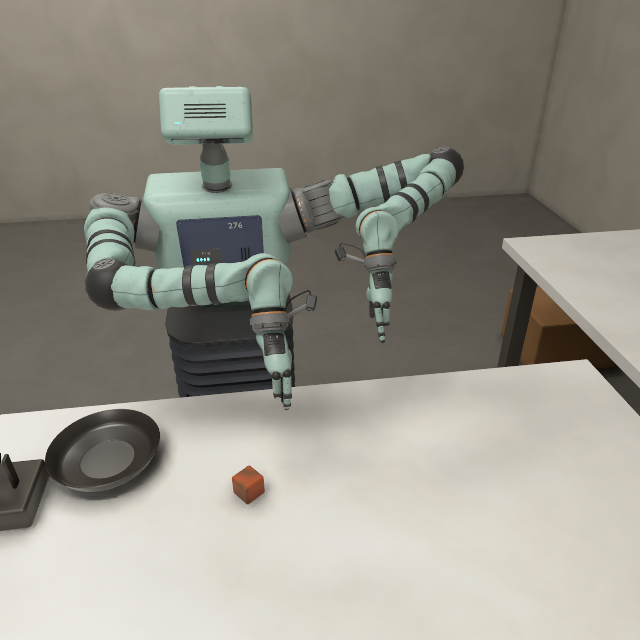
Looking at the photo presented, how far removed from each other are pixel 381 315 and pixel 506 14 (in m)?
3.801

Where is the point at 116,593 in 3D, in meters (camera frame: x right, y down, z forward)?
(-0.329, 0.443, 0.907)

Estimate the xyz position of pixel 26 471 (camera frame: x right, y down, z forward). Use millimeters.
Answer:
(-557, 287, 1062)

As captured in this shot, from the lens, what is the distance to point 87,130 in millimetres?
4007

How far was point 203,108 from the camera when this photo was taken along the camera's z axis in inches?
43.23

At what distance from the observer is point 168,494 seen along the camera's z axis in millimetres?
1077

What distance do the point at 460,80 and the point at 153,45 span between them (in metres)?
2.213

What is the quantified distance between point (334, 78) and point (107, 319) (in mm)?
2370

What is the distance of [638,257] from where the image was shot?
76.14 inches

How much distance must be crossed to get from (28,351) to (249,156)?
221.4 cm

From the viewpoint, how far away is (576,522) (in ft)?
3.335

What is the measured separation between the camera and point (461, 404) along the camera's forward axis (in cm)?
129.2

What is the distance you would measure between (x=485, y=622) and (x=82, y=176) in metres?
4.170

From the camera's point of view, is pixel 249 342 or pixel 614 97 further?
pixel 614 97

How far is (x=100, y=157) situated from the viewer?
4.117 metres

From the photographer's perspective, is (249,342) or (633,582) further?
(249,342)

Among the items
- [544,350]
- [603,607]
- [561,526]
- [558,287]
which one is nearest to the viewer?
[603,607]

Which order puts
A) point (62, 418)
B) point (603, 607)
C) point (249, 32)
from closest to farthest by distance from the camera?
point (603, 607), point (62, 418), point (249, 32)

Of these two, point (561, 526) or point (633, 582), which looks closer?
point (633, 582)

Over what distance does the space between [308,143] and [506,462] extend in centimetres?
356.8

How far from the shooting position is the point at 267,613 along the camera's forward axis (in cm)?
87.7

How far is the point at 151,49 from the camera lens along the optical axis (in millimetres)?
3795

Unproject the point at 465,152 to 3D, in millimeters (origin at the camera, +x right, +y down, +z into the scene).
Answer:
(1166, -1342, 4489)
